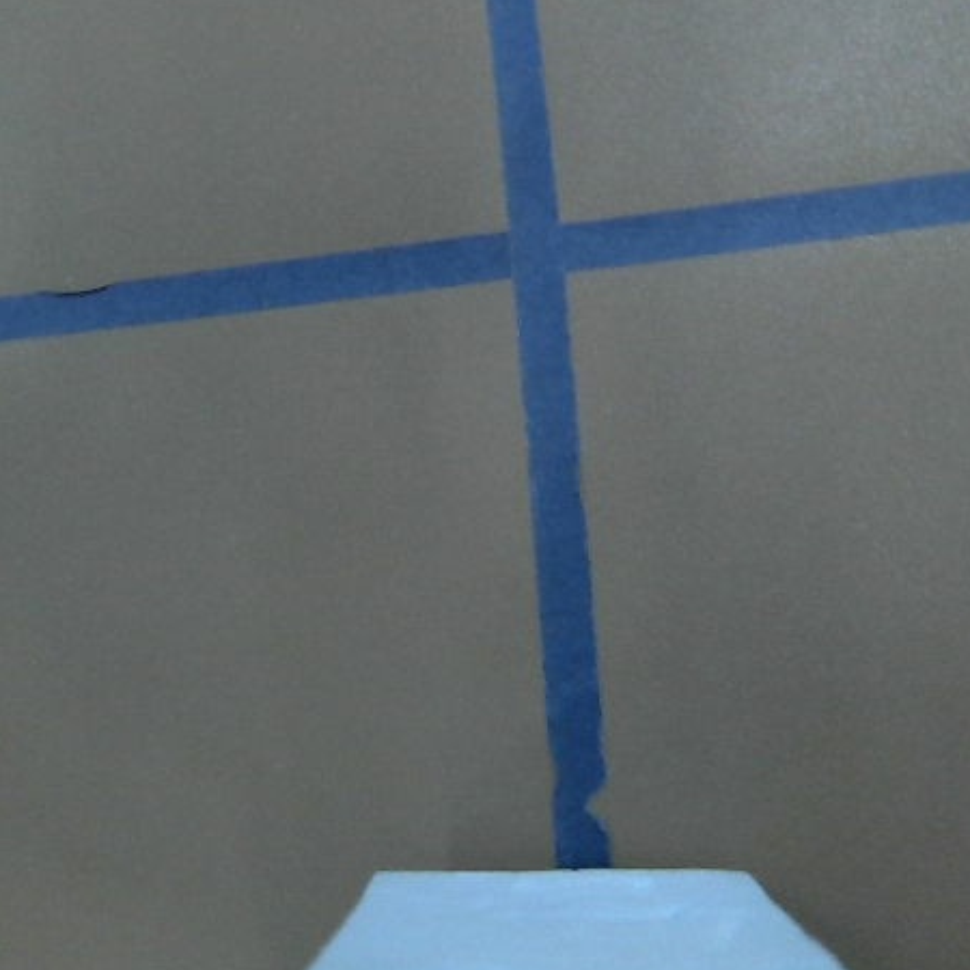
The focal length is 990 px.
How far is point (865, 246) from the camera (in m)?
0.184
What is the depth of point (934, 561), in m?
0.172
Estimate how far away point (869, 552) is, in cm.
17.4
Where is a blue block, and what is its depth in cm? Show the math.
Pixel: (589, 927)
Edges: (339, 931), (802, 931)
Size in the image = 802 - 339 = 463 px
Actual size ≈ 6.2 cm
Depth = focal length · actual size / size in the image = 990 · 6.2 / 463 = 13.3 cm
